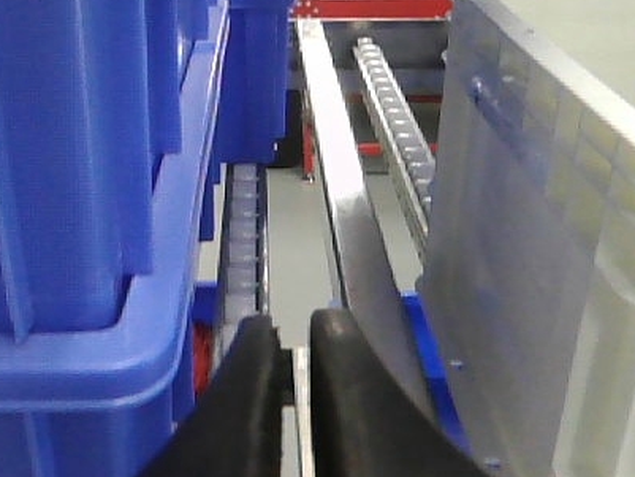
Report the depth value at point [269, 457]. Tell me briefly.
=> It's roughly 94 mm from the lens.
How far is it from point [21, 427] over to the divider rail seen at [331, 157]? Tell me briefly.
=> Close to 536 mm.
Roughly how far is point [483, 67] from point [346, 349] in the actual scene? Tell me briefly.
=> Just about 306 mm.
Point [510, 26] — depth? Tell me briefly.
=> Close to 351 mm.
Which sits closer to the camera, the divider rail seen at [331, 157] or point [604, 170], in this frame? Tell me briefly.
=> The nearer one is point [604, 170].
